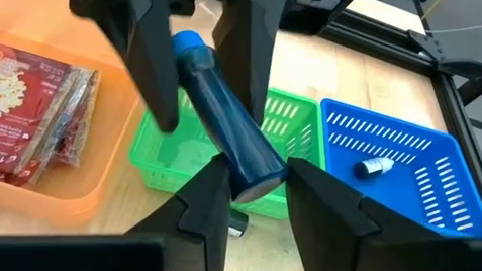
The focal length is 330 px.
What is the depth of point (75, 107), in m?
0.269
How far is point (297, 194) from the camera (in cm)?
9.0
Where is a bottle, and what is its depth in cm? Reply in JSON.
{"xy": [258, 166], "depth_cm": 9.4}
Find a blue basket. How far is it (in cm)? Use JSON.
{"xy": [426, 189], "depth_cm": 33.6}
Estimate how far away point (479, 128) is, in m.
1.815
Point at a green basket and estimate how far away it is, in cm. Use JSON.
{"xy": [170, 157], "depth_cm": 29.6}
